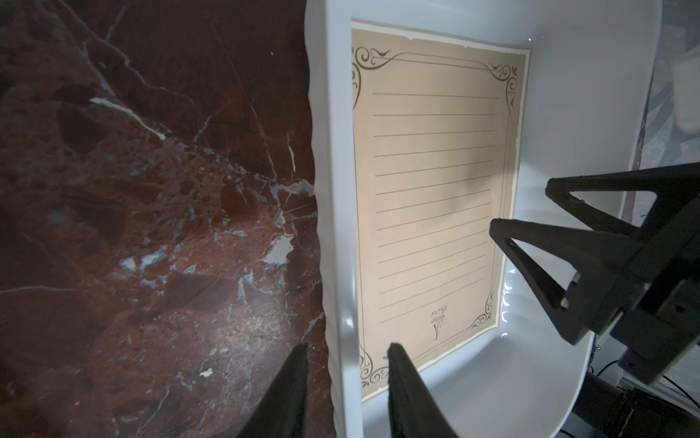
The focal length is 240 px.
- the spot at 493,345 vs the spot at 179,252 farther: The spot at 493,345
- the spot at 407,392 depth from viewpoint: 7cm
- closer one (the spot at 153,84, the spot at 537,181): The spot at 153,84
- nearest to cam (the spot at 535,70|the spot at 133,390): The spot at 133,390
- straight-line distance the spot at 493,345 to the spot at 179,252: 30cm
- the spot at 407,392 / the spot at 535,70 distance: 26cm
